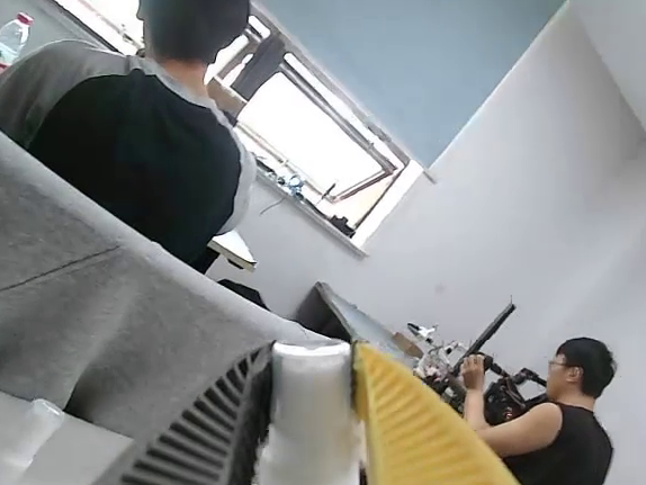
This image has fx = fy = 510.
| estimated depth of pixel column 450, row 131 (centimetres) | 265 |
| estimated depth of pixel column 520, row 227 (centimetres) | 302 |
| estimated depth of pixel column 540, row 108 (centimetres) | 282 |
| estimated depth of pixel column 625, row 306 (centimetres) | 286 |
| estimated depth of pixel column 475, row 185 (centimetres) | 282 |
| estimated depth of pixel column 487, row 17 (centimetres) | 251 |
